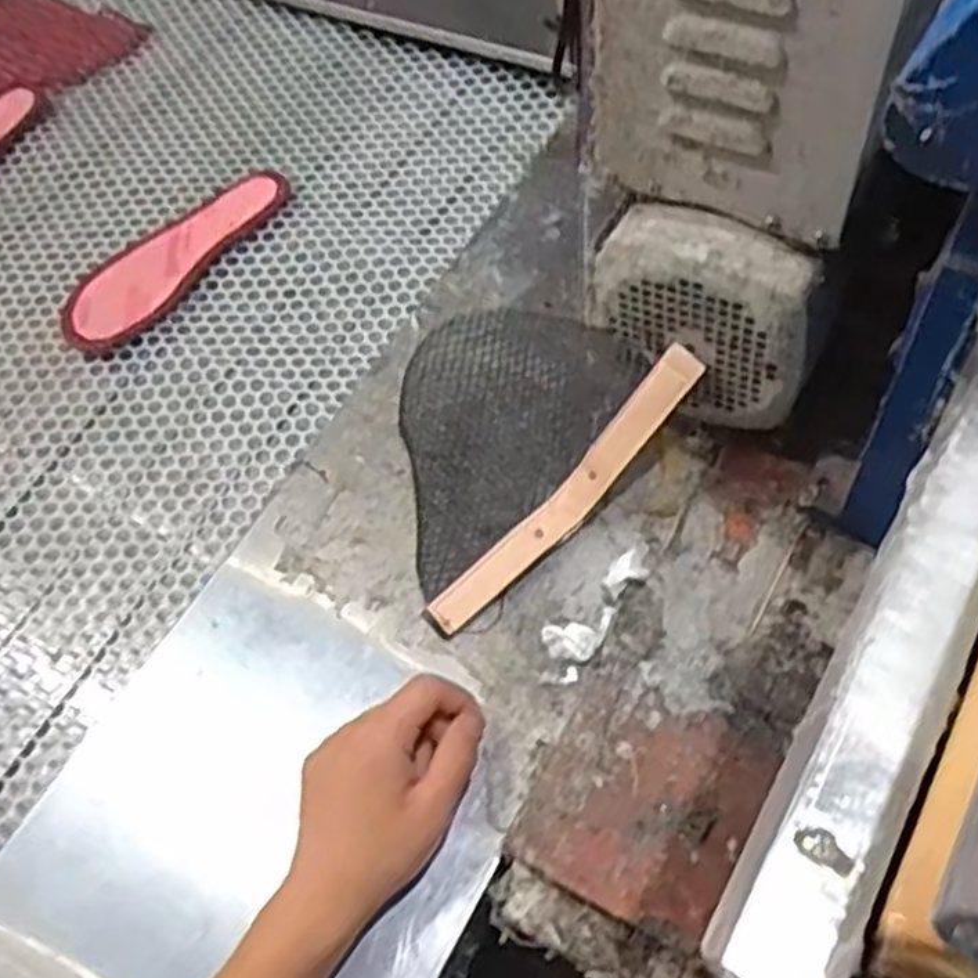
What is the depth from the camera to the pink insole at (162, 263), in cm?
78.2
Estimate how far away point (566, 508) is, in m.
0.567
